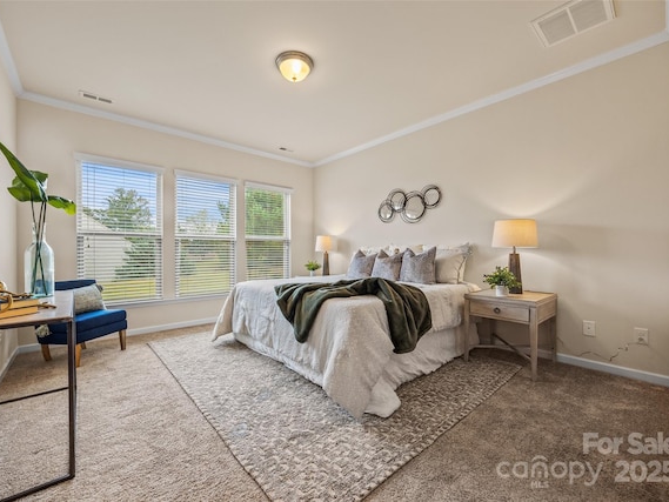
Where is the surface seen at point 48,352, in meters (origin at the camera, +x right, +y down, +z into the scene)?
(-2.79, 0.99, 2.91)

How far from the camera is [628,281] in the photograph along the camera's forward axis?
2628 millimetres

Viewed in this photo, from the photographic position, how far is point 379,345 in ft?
6.92

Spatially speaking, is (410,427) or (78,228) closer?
(410,427)

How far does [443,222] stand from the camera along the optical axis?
3.84m

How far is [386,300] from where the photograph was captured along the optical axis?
2.31 metres

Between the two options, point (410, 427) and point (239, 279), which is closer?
point (410, 427)

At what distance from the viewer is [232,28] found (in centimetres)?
232

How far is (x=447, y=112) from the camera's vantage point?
12.3 ft

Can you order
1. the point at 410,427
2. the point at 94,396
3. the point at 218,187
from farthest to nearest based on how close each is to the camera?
the point at 218,187
the point at 94,396
the point at 410,427

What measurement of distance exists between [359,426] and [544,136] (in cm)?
316

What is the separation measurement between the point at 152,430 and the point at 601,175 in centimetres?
398

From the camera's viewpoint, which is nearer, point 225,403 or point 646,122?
point 225,403

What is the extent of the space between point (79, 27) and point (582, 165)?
4.35 meters

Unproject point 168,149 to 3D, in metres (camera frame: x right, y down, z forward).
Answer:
(-2.28, -1.39, 4.14)

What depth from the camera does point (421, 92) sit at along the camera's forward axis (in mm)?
3270

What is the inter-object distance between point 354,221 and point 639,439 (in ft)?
12.7

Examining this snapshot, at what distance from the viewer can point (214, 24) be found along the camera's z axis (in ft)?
7.45

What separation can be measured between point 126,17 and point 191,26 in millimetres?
439

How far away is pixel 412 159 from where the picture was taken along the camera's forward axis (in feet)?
13.8

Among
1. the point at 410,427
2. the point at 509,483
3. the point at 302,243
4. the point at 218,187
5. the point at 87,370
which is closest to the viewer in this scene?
the point at 509,483

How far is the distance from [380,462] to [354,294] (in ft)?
3.86

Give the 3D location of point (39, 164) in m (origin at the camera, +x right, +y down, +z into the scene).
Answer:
(-3.23, -0.95, 3.26)
